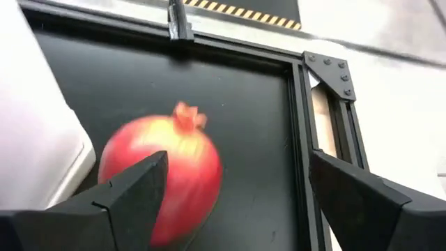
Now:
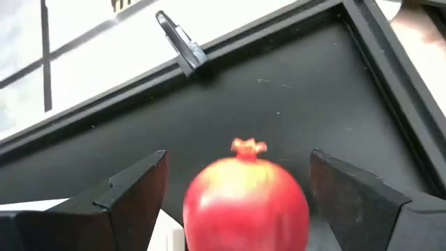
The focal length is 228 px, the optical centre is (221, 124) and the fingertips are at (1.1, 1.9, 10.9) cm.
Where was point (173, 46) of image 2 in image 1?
[170, 14]
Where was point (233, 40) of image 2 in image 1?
[218, 41]
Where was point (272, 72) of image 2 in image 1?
[230, 81]
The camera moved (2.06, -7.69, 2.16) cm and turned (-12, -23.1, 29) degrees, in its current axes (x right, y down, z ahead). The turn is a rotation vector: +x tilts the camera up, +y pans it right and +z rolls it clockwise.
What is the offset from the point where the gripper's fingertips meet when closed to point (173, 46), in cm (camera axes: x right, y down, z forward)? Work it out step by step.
Match in image 1: (170, 14)
Lens distortion: small
Without the rotation = (170, 14) rotated by (12, 23.1, -29) degrees = (196, -22)
Shift in y = -22 - 46 = -68 px
Pixels from centre = -22 - 124 = -146 px
Depth = (focal length * move down - pixels from centre * move ahead) / shift = (228 * (-7.69) - (-146) * 2.16) / (-68) = (-1753.32 - (-315.36)) / (-68) = -1437.96 / (-68) = 21.1 cm
Right of the camera = (x - centre x) * depth / focal length = (173 - 221) * 21.1 / 228 = -4.4 cm
Down from the camera = (y - centre y) * depth / focal length = (46 - 124) * 21.1 / 228 = -7.2 cm
Offset = (right, down, depth) - fingertips = (-4.4, -7.2, 21.1) - (1.1, 1.9, 10.9) = (-5.5, -9.1, 10.2) cm
Would the fingertips close on that exact spot? no
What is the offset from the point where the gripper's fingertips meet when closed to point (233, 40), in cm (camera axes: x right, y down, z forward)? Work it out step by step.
Match in image 1: (218, 41)
Lens distortion: small
Without the rotation = (218, 41) rotated by (12, 23.1, -29) degrees = (254, -32)
Shift in y = -32 - 40 = -72 px
Pixels from centre = -32 - 124 = -156 px
Depth = (focal length * move down - pixels from centre * move ahead) / shift = (228 * (-7.69) - (-156) * 2.16) / (-72) = (-1753.32 - (-336.96)) / (-72) = -1416.36 / (-72) = 19.7 cm
Right of the camera = (x - centre x) * depth / focal length = (233 - 221) * 19.7 / 228 = 1.0 cm
Down from the camera = (y - centre y) * depth / focal length = (40 - 124) * 19.7 / 228 = -7.3 cm
Offset = (right, down, depth) - fingertips = (1.0, -7.3, 19.7) - (1.1, 1.9, 10.9) = (-0.1, -9.2, 8.8) cm
Would the fingertips close on that exact spot? no
